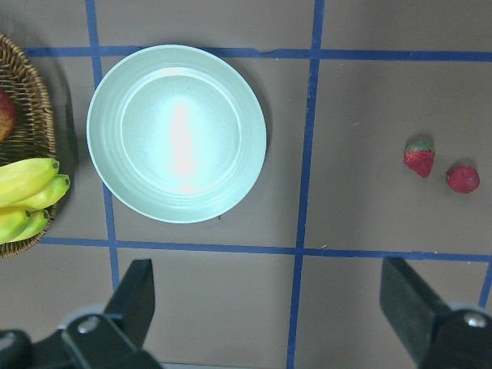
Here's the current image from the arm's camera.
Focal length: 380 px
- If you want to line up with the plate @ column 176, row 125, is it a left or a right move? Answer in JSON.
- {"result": "left"}
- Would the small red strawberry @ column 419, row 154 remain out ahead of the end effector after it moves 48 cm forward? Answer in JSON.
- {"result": false}
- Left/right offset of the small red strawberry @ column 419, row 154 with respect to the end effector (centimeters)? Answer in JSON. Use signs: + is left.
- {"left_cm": -17.5}
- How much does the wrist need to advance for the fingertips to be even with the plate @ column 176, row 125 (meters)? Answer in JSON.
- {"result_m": 0.280}
